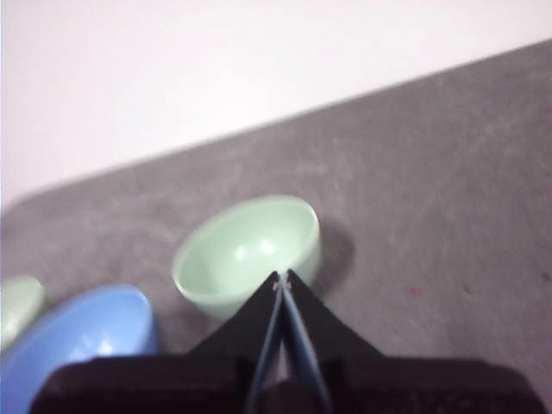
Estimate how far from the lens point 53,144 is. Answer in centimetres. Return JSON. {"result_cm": 86.1}
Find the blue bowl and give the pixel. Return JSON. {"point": [78, 341]}
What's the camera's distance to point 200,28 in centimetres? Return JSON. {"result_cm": 69.0}
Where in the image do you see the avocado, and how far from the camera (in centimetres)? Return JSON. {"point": null, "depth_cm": null}
